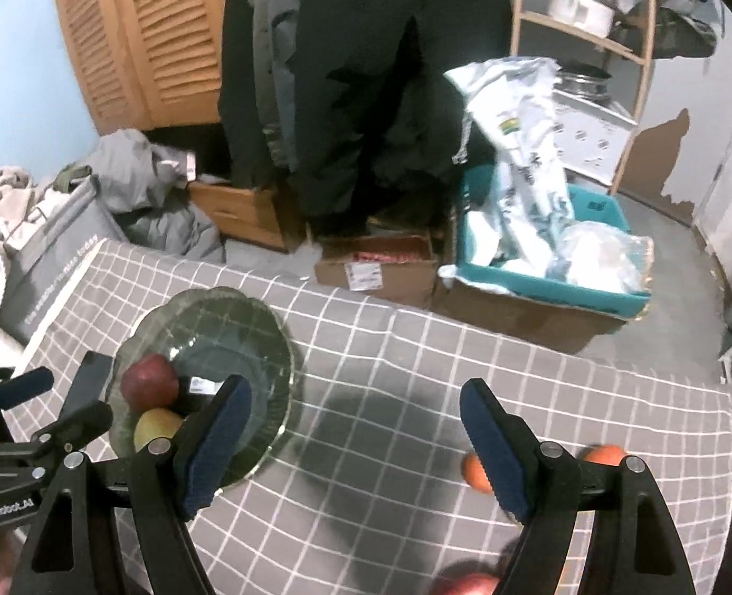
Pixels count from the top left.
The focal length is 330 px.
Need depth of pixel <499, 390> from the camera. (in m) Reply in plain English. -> Measured from the camera, pixel <499, 390> is 0.318 metres away.
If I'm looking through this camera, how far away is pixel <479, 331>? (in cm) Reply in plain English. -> The range from the camera to pixel <479, 331> is 33.7 centimetres.
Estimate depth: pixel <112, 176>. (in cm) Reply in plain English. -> The distance from the camera to pixel <112, 176> is 58.2 centimetres.
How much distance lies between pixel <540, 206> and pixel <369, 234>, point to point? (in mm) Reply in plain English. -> The estimated distance from pixel <369, 234> to pixel <540, 206> is 480 millimetres.
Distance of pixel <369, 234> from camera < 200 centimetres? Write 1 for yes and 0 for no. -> 1
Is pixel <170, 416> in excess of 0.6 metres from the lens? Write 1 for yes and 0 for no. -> 0
